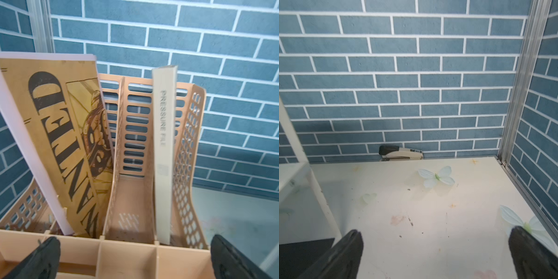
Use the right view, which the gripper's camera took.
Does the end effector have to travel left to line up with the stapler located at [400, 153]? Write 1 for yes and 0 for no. 1
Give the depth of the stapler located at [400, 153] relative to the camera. Roughly 517 mm from the viewpoint.
